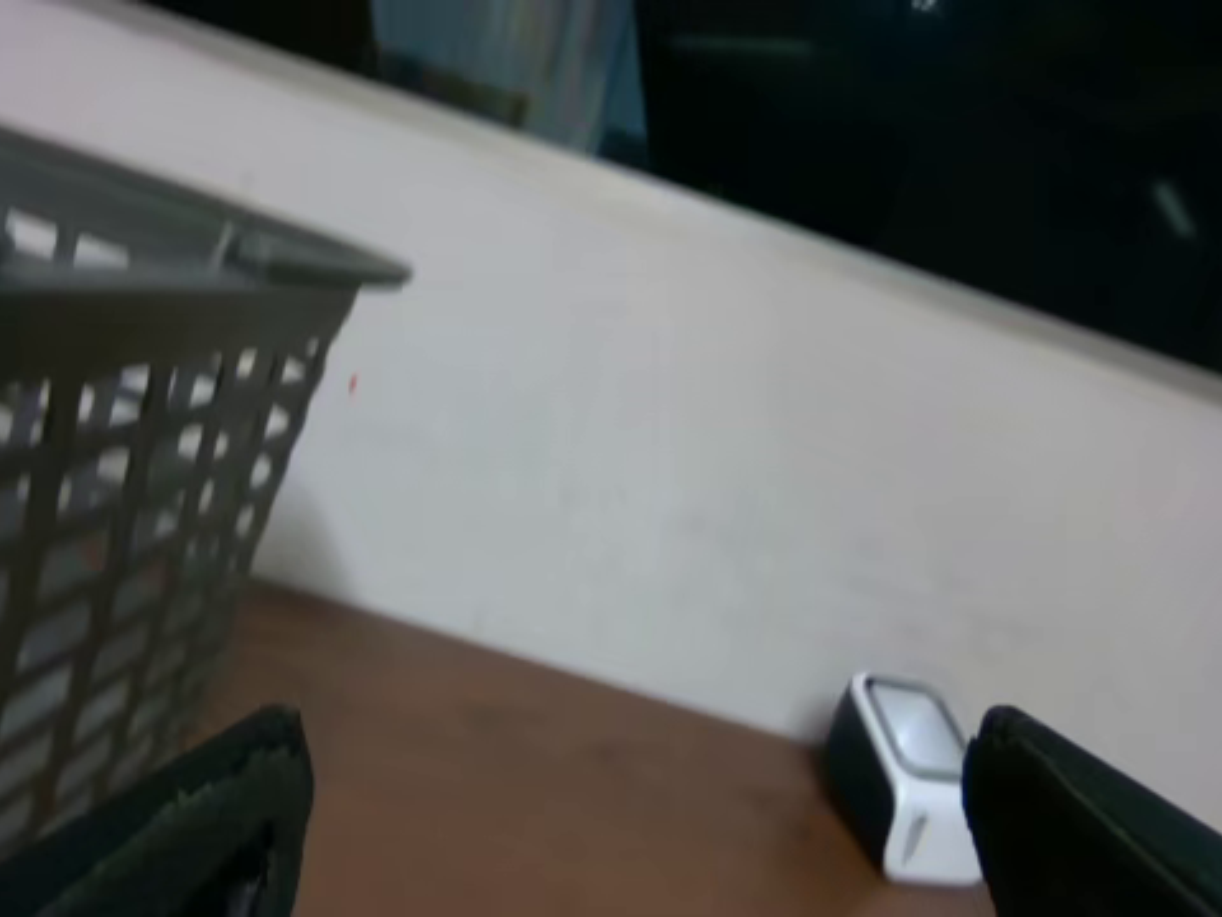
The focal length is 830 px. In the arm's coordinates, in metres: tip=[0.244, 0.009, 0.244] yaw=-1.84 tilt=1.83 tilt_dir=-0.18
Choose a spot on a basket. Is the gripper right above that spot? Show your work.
Basket: at (75, 319)
Going straight down, the gripper lands: below the picture
Error right in the picture ≈ -0.124 m
Error up in the picture ≈ 0.085 m
Picture right, in the arm's axes = (cos(yaw), sin(yaw)) = (cos(-1.84), sin(-1.84)) = (-0.266, -0.964)
Picture up, in the arm's axes = (-sin(yaw), cos(yaw)) = (0.964, -0.266)
Move = error right · picture right + error up · picture up = -0.124 · (-0.266, -0.964) + 0.085 · (0.964, -0.266) = (0.115, 0.097) m
Goal = tip + move = (0.244, 0.009) + (0.115, 0.097) = (0.359, 0.106) m
Distance to move = √(0.115² + 0.097²) = 0.150 m
Lined up (within 0.02 m)? 0.150 ≥ 0.02, so no
